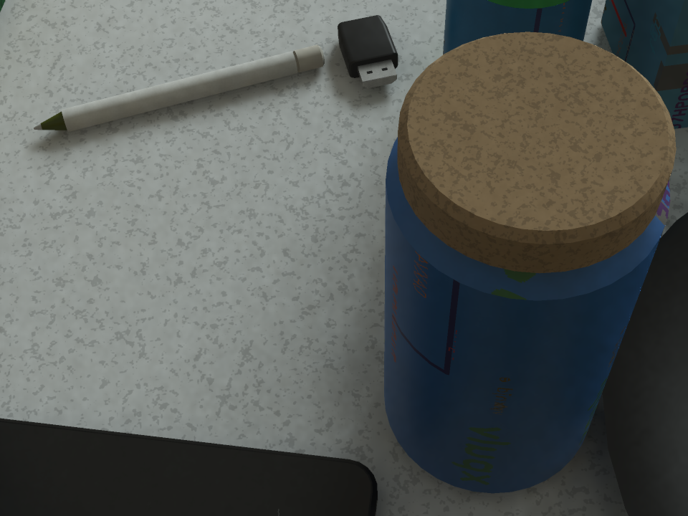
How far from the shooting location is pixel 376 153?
41.6 cm

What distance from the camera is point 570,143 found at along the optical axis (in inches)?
9.34

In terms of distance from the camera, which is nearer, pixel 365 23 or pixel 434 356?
pixel 434 356

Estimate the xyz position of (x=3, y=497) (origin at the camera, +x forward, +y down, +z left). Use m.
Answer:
(0.334, 0.073, 0.104)

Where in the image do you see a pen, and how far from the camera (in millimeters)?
(185,89), 426 millimeters

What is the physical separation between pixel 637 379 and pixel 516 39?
0.135m

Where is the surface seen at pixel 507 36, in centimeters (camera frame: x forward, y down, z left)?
(25.6, -5.2, -3.8)

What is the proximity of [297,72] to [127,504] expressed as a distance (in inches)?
7.40

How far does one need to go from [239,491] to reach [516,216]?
0.490ft

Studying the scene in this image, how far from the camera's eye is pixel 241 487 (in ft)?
1.094

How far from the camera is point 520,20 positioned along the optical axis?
0.370 metres

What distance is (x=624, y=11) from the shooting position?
41.9 centimetres

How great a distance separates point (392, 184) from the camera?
0.256 m

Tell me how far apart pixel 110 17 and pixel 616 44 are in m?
0.210

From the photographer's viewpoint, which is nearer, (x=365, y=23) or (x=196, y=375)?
(x=196, y=375)

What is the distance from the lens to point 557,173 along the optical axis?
0.233 metres

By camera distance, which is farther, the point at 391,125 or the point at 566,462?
the point at 391,125

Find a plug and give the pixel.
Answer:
[368, 51]

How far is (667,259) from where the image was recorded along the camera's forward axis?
365 mm
